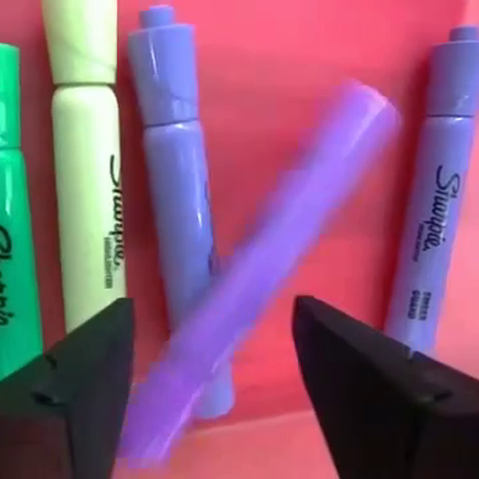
Query: Must the end effector translate rightward to align with the purple marker seen at x=277, y=253?
Result: yes
Query: By how much should the gripper move forward to bring its tips level with the purple marker seen at x=277, y=253?
Result: approximately 1.0 cm
Query: The purple marker seen at x=277, y=253: does the gripper go up or down in its camera picture to point straight at it?
Result: up
